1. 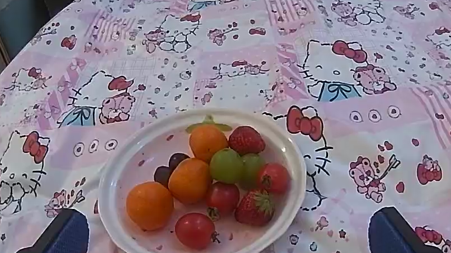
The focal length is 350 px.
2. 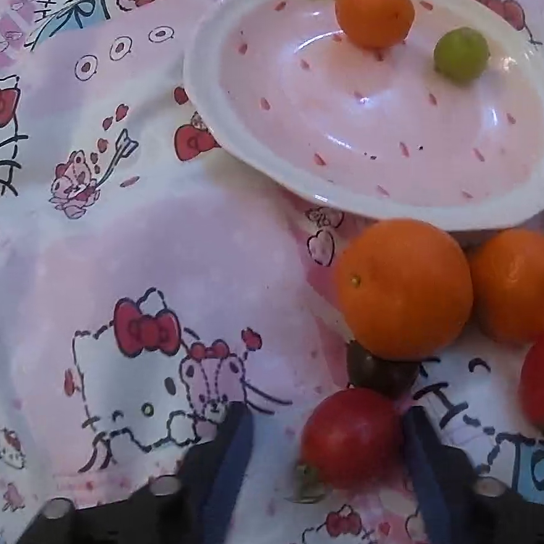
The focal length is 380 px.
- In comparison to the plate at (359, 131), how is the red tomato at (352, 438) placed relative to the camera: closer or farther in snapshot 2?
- Closer.
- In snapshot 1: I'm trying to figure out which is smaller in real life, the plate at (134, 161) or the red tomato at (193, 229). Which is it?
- The red tomato.
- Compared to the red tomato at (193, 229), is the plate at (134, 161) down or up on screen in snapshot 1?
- Up.
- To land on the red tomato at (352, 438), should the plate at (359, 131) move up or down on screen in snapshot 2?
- Down.
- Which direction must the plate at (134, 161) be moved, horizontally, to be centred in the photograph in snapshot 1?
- Right.
